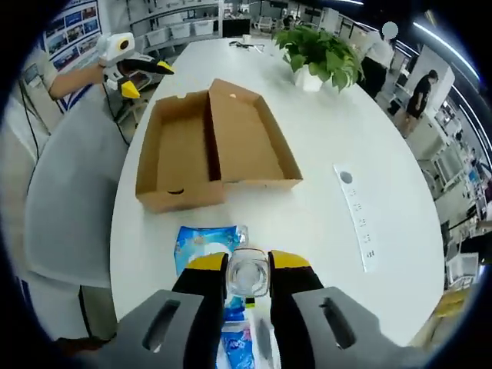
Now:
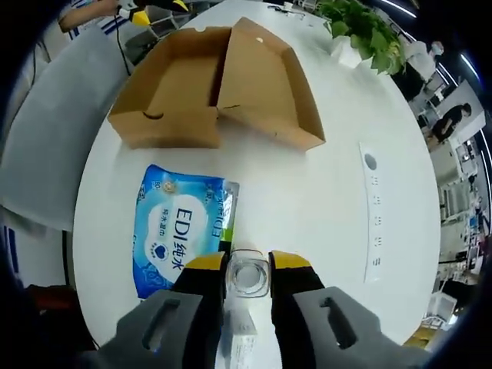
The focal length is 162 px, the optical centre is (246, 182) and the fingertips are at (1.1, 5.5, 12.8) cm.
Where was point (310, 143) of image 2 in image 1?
[293, 183]
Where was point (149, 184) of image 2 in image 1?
[183, 240]
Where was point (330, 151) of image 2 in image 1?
[310, 182]
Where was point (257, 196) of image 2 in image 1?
[262, 231]
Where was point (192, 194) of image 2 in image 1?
[217, 241]
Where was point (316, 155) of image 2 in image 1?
[300, 189]
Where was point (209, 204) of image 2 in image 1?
[231, 245]
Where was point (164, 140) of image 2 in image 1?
[184, 205]
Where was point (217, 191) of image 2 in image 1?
[235, 235]
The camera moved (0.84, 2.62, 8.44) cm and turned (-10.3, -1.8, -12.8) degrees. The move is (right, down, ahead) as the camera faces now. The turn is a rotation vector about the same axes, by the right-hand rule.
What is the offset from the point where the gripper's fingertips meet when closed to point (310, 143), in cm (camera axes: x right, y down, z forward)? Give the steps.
In image 1: (293, 183)
Lens distortion: too large to triangulate
Depth ≈ 21.9 cm
Right of the camera ≈ 9.4 cm
Down from the camera ≈ -5.7 cm
Offset = (right, down, depth) - fingertips = (9.4, -5.7, 21.9) - (1.1, 5.5, 12.8) = (8.3, -11.2, 9.1) cm
Between the fingers? no
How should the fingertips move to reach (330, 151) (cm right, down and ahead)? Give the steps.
In image 1: (310, 182)
Lens distortion: too large to triangulate
Depth ≈ 26.6 cm
Right of the camera ≈ 15.3 cm
Down from the camera ≈ -5.5 cm
Offset = (right, down, depth) - fingertips = (15.3, -5.5, 26.6) - (1.1, 5.5, 12.8) = (14.2, -11.0, 13.8) cm
Between the fingers? no
